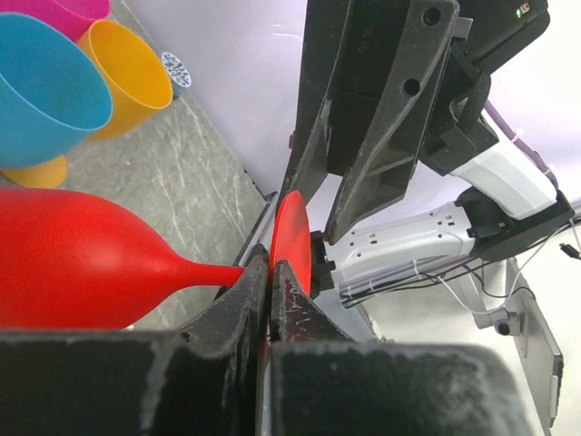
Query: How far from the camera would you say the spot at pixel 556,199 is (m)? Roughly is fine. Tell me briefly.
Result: 0.45 m from the camera.
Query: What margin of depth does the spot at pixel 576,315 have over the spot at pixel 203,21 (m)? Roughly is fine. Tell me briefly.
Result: Close to 0.34 m.
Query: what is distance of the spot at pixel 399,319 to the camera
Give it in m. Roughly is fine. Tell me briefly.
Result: Roughly 1.06 m.
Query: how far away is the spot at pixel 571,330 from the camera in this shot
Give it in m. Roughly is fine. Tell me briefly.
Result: Depth: 1.07 m.
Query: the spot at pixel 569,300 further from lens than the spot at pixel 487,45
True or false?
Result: true
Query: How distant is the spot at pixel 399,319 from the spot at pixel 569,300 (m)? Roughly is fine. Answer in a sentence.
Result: I'd say 0.44 m.
